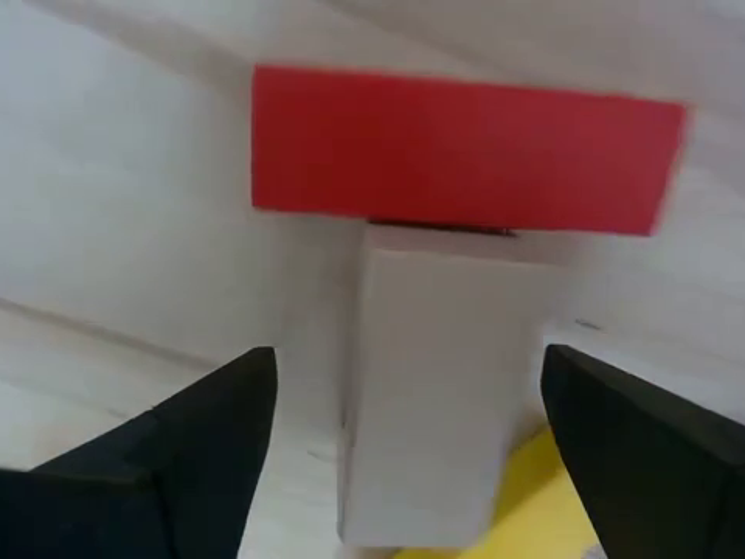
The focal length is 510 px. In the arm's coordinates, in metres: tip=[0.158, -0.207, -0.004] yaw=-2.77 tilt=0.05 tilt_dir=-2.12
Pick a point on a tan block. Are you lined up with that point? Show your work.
Tan block: pixel (438, 373)
Spot straight below the gripper: (410, 368)
Offset right in the picture ~ 0.004 m
Offset up in the picture ~ 0.005 m
Picture right, in the arm's axes = (cos(yaw), sin(yaw)) = (cos(-2.77), sin(-2.77)) = (-0.932, -0.363)
Picture up, in the arm's axes = (-sin(yaw), cos(yaw)) = (0.363, -0.932)
Move = offset right * picture right + offset up * picture up = 0.004 * (-0.932, -0.363) + 0.005 * (0.363, -0.932) = (-0.002, -0.006) m
New position = tip + move = (0.158, -0.207) + (-0.002, -0.006) = (0.156, -0.213) m
Distance to move = sqrt((-0.002)**2 + (-0.006)**2) = 0.006 m
Lined up (within 0.02 m)? 0.006 < 0.02, so yes
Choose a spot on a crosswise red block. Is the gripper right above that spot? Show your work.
Crosswise red block: pixel (466, 149)
Spot straight below the gripper: (410, 368)
Offset right in the picture ~ 0.007 m
Offset up in the picture ~ 0.046 m
Picture right, in the arm's axes = (cos(yaw), sin(yaw)) = (cos(-2.77), sin(-2.77)) = (-0.932, -0.363)
Picture up, in the arm's axes = (-sin(yaw), cos(yaw)) = (0.363, -0.932)
Move = offset right * picture right + offset up * picture up = 0.007 * (-0.932, -0.363) + 0.046 * (0.363, -0.932) = (0.010, -0.045) m
New position = tip + move = (0.158, -0.207) + (0.010, -0.045) = (0.168, -0.252) m
Distance to move = sqrt(0.010**2 + (-0.045)**2) = 0.046 m
Lined up (within 0.02 m)? 0.046 >= 0.02, so no
